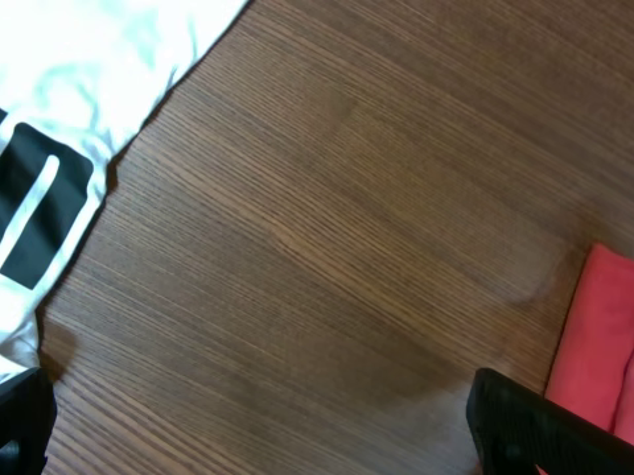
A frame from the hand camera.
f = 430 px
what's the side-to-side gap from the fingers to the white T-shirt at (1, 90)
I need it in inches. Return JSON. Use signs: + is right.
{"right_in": -5.5}
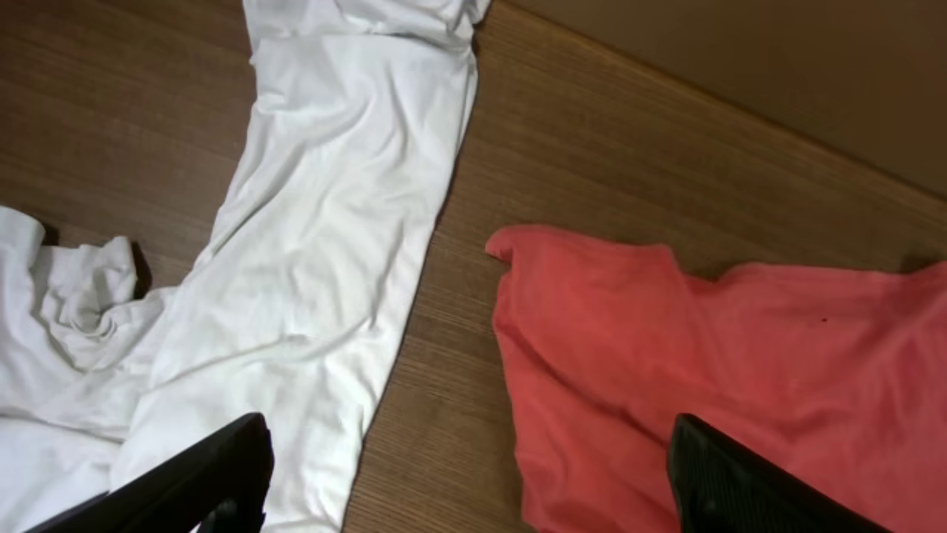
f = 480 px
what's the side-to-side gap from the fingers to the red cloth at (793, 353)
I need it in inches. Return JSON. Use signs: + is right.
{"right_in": 8.7}
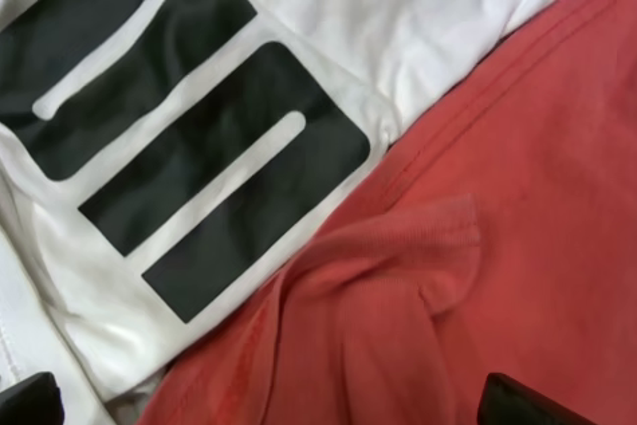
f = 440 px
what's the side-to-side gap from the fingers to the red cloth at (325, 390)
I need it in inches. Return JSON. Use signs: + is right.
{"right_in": 0.7}
